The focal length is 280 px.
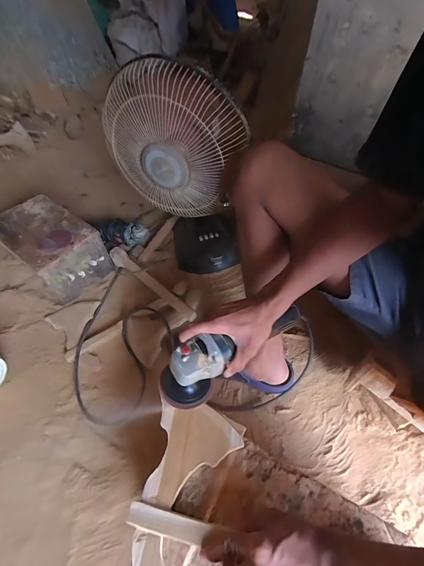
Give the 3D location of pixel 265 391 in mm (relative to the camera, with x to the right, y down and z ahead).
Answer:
(125, 254, 643)

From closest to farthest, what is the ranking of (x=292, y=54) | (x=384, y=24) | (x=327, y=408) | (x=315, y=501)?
(x=315, y=501)
(x=384, y=24)
(x=327, y=408)
(x=292, y=54)

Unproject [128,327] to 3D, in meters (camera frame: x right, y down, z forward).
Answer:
(-0.218, 0.116, 0.721)

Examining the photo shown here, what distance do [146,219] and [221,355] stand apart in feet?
2.565

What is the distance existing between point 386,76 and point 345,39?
3.80 inches

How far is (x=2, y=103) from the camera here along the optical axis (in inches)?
48.24

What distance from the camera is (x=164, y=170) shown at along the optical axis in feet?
1.925

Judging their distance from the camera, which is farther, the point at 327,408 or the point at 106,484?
the point at 327,408

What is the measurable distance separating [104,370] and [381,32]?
2.857 feet

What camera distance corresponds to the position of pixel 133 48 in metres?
1.490

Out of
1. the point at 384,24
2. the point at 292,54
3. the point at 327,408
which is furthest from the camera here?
the point at 292,54

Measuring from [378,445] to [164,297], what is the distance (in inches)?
23.69

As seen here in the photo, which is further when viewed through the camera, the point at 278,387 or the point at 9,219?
the point at 9,219

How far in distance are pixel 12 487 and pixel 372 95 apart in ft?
3.324

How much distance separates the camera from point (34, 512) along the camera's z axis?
1.732ft

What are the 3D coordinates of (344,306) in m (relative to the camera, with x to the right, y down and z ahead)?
(0.232, 0.041, 0.482)

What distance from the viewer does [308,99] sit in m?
0.567

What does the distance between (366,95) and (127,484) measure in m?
0.865

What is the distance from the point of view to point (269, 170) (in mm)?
471

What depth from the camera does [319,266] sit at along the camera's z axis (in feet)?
1.372

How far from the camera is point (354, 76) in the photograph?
495mm

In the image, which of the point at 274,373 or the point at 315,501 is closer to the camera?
the point at 315,501

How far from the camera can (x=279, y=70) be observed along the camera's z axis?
3.081 ft
